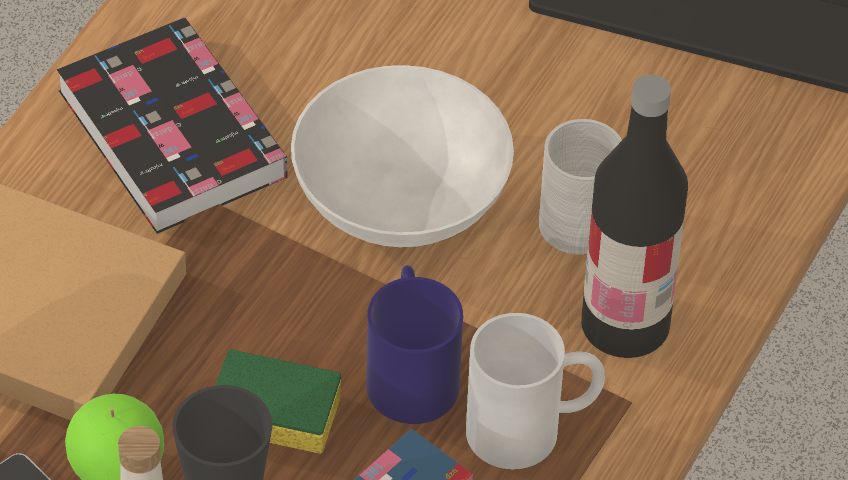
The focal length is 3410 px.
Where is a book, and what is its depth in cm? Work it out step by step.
Location: (171, 124)
Opposite edges: (110, 166), (232, 82)
Size in pixels = sqrt((232 - 110)**2 + (166 - 82)**2) = 148 px
Real size ~ 13.4 cm
Depth = focal length * real size / size in pixels = 3410 * 13.4 / 148 = 308.7 cm
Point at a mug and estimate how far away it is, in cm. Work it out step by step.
Location: (414, 349)
Opposite edges: (415, 272), (415, 423)
Size in pixels = 423 - 272 = 151 px
Real size ~ 12.7 cm
Depth = focal length * real size / size in pixels = 3410 * 12.7 / 151 = 286.8 cm
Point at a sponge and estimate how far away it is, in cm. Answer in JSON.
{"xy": [288, 396], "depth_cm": 280.6}
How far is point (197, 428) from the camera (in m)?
2.741
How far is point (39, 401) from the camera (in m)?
2.824
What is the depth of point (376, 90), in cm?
300.6
